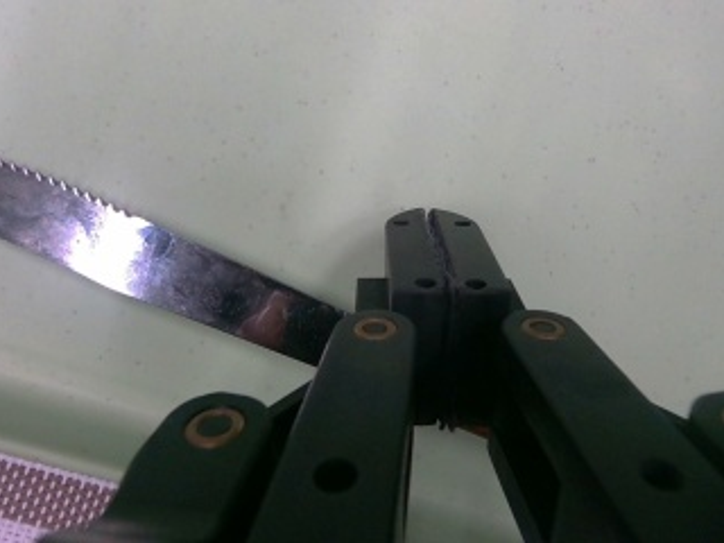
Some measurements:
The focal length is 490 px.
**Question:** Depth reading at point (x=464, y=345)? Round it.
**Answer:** ~8 centimeters

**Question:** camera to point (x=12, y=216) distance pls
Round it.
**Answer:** ~10 centimeters

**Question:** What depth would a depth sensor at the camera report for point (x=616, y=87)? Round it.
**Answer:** ~11 centimeters

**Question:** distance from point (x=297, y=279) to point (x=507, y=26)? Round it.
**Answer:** ~7 centimeters

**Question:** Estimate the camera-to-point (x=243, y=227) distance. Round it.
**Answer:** ~11 centimeters

